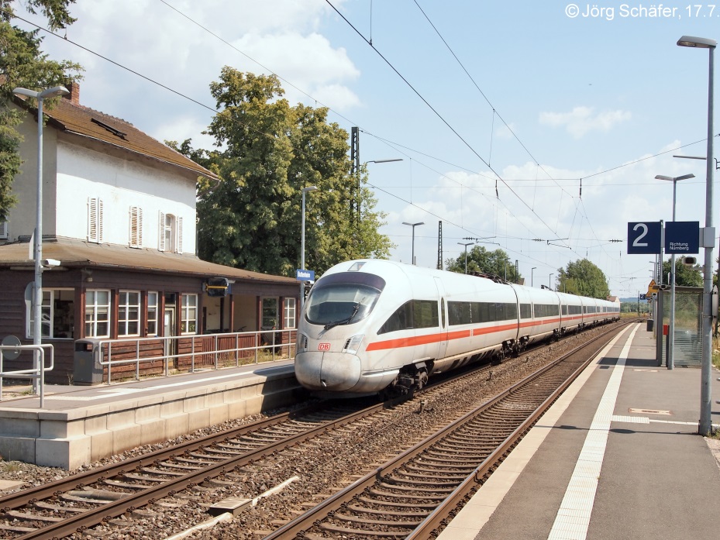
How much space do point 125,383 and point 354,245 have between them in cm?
1961

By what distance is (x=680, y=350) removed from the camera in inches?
941

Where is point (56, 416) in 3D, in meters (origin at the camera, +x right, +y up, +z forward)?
(-4.16, -2.01, 9.64)

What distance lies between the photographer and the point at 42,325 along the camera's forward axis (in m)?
18.5

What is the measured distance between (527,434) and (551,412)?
2.44 meters

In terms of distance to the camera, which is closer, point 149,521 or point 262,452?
point 149,521

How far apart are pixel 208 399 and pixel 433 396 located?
595cm

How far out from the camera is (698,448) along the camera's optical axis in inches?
409

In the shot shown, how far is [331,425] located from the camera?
12.6m

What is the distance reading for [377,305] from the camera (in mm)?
13978

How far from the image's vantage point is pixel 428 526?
6.75m

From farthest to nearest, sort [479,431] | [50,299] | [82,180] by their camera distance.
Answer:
[82,180]
[50,299]
[479,431]

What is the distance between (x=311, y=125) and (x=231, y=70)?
19.6 ft

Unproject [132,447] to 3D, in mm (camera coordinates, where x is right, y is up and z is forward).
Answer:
(-3481, -2711, 10763)

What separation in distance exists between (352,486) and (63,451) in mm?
4138

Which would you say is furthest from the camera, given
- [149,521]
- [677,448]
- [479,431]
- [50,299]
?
[50,299]

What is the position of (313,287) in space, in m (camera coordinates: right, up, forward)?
(-1.00, -0.36, 15.18)

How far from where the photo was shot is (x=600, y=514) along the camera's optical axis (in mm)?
7008

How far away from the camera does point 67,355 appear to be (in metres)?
17.1

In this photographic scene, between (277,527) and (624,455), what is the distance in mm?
5098

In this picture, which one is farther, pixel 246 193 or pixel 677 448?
pixel 246 193

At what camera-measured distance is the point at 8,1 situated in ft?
59.9

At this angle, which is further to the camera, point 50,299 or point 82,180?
point 82,180
